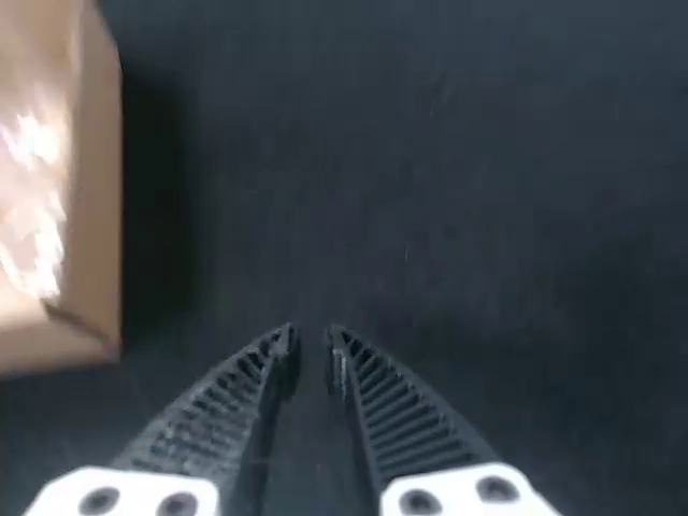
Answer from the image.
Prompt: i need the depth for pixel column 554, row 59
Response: 217 millimeters

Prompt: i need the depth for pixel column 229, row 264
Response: 179 millimeters

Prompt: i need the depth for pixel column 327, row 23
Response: 220 millimeters

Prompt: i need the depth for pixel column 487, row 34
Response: 220 millimeters

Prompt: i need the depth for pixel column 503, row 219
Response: 188 millimeters

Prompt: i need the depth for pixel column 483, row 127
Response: 203 millimeters

